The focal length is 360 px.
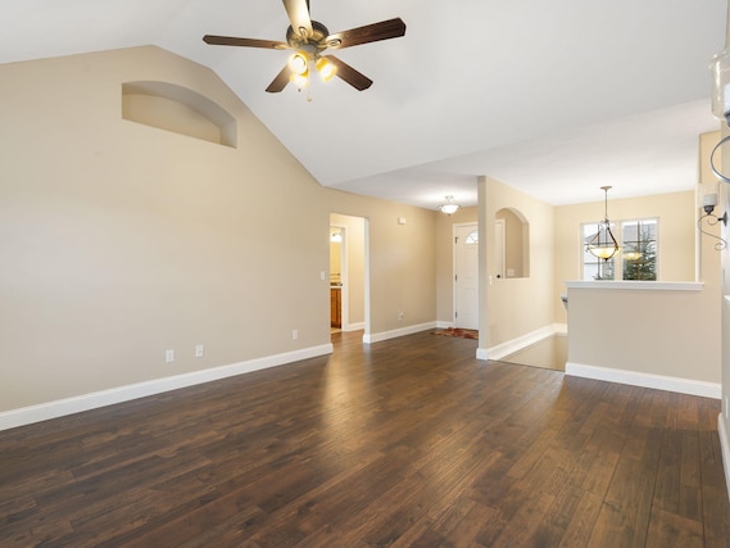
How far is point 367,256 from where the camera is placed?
6.44 meters

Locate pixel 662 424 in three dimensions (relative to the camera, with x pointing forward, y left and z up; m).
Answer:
(3.04, -2.45, -1.24)

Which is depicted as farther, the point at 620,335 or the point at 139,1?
the point at 620,335

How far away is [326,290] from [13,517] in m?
4.12

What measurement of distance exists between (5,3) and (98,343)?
2654mm

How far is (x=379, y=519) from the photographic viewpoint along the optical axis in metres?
1.87

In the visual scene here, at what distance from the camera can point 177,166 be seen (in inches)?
155

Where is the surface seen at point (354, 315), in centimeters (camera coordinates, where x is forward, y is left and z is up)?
(779, 24, -89)

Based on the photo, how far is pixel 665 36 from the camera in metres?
2.59

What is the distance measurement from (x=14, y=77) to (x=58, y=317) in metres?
2.06

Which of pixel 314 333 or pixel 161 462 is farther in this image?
pixel 314 333

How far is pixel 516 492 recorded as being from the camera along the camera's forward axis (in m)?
2.11

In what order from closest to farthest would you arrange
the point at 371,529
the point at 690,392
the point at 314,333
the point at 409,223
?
the point at 371,529
the point at 690,392
the point at 314,333
the point at 409,223

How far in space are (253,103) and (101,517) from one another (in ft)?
14.3

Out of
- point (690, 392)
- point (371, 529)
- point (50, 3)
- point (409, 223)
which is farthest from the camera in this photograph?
point (409, 223)

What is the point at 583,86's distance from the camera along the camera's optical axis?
9.96ft

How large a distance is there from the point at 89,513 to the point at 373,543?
5.06 ft

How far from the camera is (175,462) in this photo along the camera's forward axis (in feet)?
7.94

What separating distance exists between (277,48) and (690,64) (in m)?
3.02

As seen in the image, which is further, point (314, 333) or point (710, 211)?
point (314, 333)

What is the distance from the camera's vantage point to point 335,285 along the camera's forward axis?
8.42 metres

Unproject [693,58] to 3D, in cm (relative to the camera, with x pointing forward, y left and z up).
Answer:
(265, -235, 155)

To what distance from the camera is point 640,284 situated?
4.00 meters
